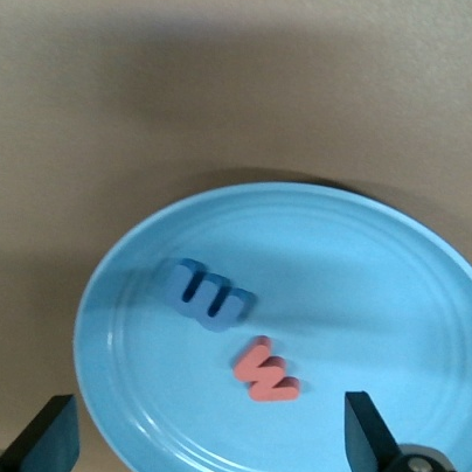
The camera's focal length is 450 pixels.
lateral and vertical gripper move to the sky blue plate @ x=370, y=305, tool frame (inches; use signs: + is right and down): [2.7, -0.9]
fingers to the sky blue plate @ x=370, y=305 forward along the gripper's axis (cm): 4.4
